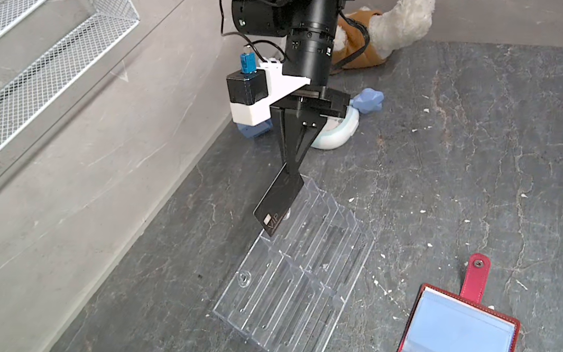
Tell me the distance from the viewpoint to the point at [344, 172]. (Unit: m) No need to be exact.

0.59 metres

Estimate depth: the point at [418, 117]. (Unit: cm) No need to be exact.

61 centimetres

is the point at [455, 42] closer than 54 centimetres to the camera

no

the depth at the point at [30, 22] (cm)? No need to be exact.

49 centimetres

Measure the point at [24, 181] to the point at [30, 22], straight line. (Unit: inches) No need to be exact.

8 inches

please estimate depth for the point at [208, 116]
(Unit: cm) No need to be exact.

77 centimetres

